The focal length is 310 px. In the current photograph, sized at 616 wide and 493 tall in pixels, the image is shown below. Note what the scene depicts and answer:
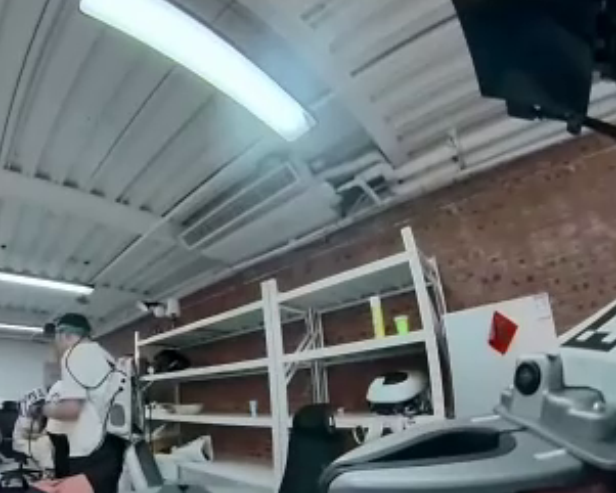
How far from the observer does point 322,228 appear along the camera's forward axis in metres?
2.870

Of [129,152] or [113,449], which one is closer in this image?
[113,449]

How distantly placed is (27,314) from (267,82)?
5885mm

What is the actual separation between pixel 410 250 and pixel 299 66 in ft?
3.957

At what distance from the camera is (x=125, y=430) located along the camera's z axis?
3.802ft

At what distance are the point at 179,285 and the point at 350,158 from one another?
2843 millimetres

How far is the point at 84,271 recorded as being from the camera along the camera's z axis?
11.129 feet

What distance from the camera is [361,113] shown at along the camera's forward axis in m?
2.038

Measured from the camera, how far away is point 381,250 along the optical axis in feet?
8.786

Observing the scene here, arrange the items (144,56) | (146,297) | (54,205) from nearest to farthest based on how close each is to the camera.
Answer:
(144,56), (54,205), (146,297)

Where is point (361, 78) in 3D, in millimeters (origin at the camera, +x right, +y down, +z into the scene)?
(352, -974, 1907)

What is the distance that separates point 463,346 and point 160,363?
2.809 metres

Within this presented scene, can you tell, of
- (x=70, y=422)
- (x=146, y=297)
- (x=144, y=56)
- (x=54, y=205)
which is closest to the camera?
(x=70, y=422)

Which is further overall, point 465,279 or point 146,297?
point 146,297

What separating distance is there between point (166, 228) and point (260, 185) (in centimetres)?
109.8

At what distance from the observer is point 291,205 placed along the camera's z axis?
100.71 inches

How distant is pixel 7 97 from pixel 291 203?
2083mm

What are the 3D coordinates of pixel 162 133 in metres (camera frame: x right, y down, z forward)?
(-0.930, -0.830, 2.022)

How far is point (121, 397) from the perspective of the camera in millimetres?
1224

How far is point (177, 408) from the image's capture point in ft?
8.578

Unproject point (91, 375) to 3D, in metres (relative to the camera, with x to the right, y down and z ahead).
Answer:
(-1.029, 0.604, 1.157)

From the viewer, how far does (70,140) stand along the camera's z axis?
5.735ft

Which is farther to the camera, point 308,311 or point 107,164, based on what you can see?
point 308,311
